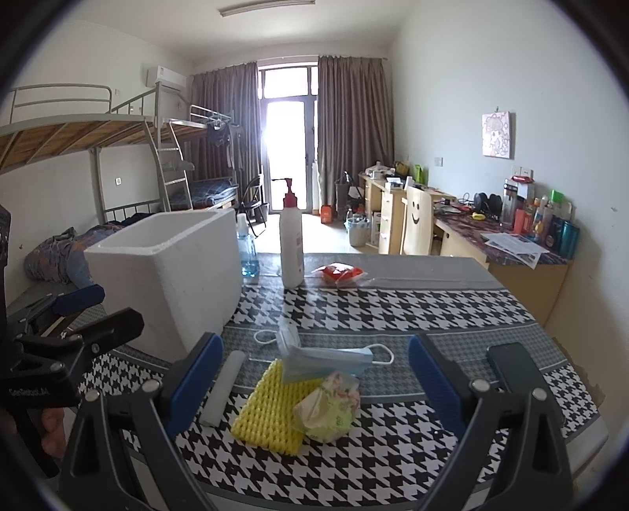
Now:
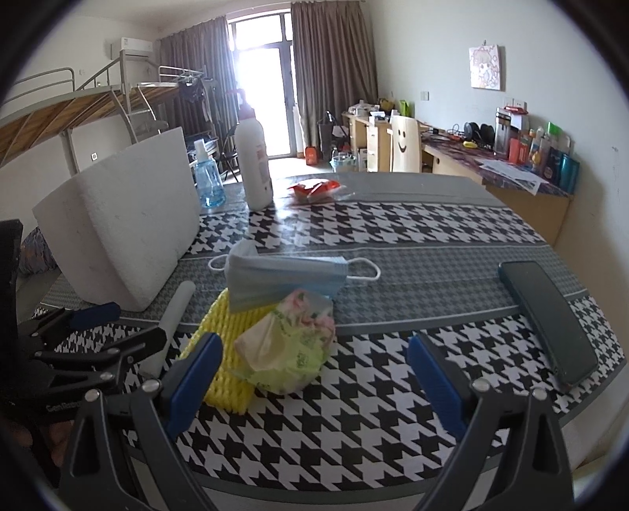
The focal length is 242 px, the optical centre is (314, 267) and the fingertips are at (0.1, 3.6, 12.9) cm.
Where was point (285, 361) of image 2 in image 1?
[329, 421]
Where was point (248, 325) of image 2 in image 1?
[296, 393]
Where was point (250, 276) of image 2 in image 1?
[304, 361]
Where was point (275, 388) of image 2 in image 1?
[320, 439]
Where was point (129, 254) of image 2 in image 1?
[190, 323]
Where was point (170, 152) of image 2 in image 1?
[224, 232]
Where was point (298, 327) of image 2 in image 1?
[336, 398]
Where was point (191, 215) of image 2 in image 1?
[236, 289]
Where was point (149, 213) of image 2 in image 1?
[206, 288]
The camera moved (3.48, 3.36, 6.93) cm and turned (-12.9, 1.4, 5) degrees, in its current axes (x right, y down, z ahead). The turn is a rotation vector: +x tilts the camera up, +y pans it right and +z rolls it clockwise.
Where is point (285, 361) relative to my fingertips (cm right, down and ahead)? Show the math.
Same point in image 1: (329, 421)
Lens distortion: too large to triangulate
Depth by eye ≈ 13.5 cm
Right of the camera ≈ -1.8 cm
Down from the camera ≈ 5.6 cm
Offset = (right, down, depth) − fingertips = (-1.8, 5.6, 13.5) − (0.1, 3.6, 12.9) = (-1.9, 2.0, 0.6) cm
Between the fingers? no
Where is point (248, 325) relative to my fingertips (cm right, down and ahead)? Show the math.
Same point in image 1: (296, 393)
Lens distortion: large, but it mostly cancels out here
Without the rotation = (296, 393) rotated by (12.9, -1.4, -5) degrees = (300, 331)
Shift in x = 300 − 248 = 52 px
Pixels from centre = 300 − 314 = -14 px
Depth = (focal length × move right − pixels from centre × move ahead) ÷ shift = (242 × 3.48 − (-14) × 6.93) ÷ 52 = (842.16 − (-97.02)) ÷ 52 = 939.18 ÷ 52 = 18.1 cm
Right of the camera ≈ -5.2 cm
Down from the camera ≈ 4.6 cm
Offset = (right, down, depth) − fingertips = (-5.2, 4.6, 18.1) − (0.1, 3.6, 12.9) = (-5.3, 1.0, 5.2) cm
Between the fingers? no
